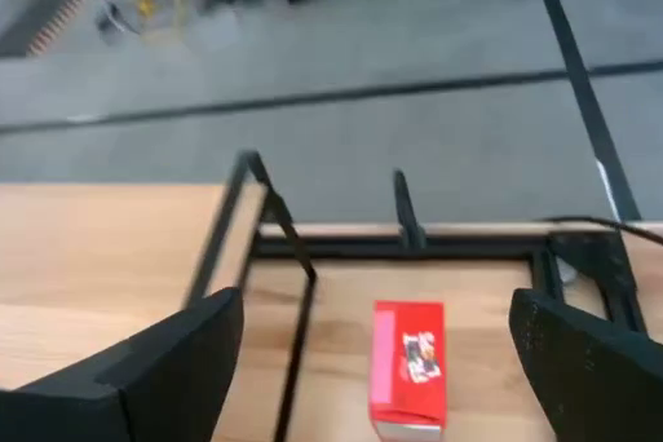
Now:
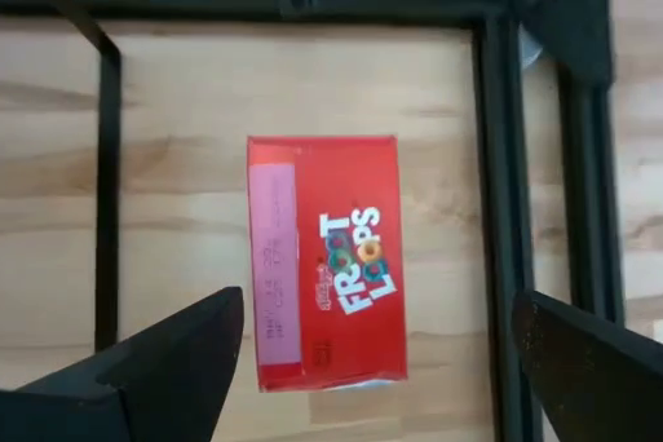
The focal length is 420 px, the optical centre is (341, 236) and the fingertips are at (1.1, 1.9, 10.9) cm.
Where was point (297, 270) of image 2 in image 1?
[392, 359]
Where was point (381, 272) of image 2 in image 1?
[433, 364]
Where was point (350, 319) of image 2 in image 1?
[416, 385]
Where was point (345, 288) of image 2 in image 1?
[414, 369]
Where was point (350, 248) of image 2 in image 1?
[418, 351]
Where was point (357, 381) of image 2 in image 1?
[421, 424]
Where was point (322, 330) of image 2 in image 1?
[402, 389]
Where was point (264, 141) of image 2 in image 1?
[382, 302]
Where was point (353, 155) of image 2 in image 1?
[423, 311]
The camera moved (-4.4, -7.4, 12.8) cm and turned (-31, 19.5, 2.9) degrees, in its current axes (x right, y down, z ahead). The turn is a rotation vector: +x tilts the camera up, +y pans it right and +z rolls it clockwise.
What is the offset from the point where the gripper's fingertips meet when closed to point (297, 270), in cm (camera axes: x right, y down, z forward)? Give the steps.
Match in image 1: (392, 359)
Lens distortion: small
Without the rotation = (392, 359) rotated by (31, -19.5, -2.9) degrees = (244, 125)
Disparity in y = 125 - 270 = -145 px
Pixels from centre = 125 - 236 = -111 px
Depth = (focal length · move down - pixels from centre · move ahead) / disparity = (420 · (-7.4) - (-111) · 12.8) / (-145) = (-3108 - (-1420.8)) / (-145) = -1687.2 / (-145) = 11.6 cm
Right of the camera = (x - centre x) · depth / focal length = (297 - 341) · 11.6 / 420 = -1.2 cm
Down from the camera = (y - centre y) · depth / focal length = (270 - 236) · 11.6 / 420 = 0.9 cm
Offset = (right, down, depth) - fingertips = (-1.2, 0.9, 11.6) - (1.1, 1.9, 10.9) = (-2.3, -1.0, 0.7) cm
If I closed now, would that point be between the fingertips? maybe
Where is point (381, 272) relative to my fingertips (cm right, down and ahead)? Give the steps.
Match in image 1: (433, 364)
Lens distortion: small
Without the rotation = (433, 364) rotated by (31, -19.5, -2.9) degrees = (285, 127)
Disparity in y = 127 - 272 = -145 px
Pixels from centre = 127 - 236 = -109 px
Depth = (focal length · move down - pixels from centre · move ahead) / disparity = (420 · (-7.4) - (-109) · 12.8) / (-145) = (-3108 - (-1395.2)) / (-145) = -1712.8 / (-145) = 11.8 cm
Right of the camera = (x - centre x) · depth / focal length = (381 - 341) · 11.8 / 420 = 1.1 cm
Down from the camera = (y - centre y) · depth / focal length = (272 - 236) · 11.8 / 420 = 1.0 cm
Offset = (right, down, depth) - fingertips = (1.1, 1.0, 11.8) - (1.1, 1.9, 10.9) = (0.0, -0.9, 0.9) cm
If I closed now, would that point be between the fingertips? maybe
